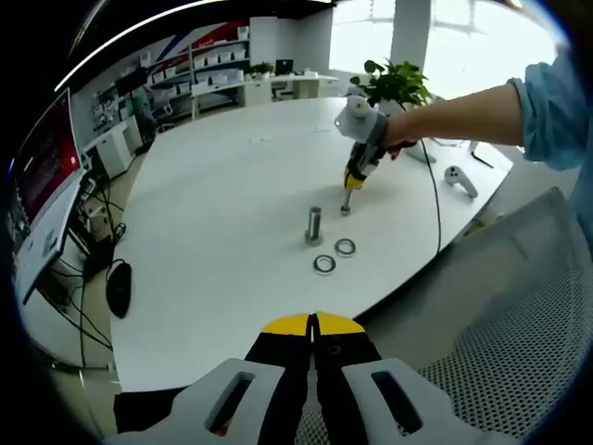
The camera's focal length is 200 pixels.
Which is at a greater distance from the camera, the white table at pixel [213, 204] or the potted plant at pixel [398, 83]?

The potted plant

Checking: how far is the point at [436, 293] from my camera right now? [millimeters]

262 millimeters

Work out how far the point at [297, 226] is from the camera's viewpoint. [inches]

14.1 inches

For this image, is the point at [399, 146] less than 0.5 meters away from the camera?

Yes

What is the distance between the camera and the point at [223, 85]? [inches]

93.5 inches

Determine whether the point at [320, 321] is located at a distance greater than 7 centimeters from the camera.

Yes

